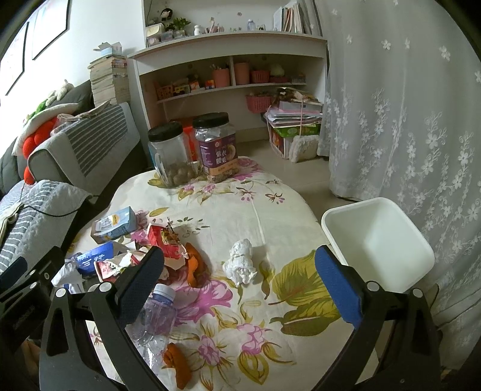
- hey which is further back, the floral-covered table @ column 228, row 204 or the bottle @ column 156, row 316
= floral-covered table
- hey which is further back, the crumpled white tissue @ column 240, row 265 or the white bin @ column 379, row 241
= white bin
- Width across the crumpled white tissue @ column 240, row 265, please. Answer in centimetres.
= 4.5
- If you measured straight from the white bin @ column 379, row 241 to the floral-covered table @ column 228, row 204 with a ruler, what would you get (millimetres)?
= 419
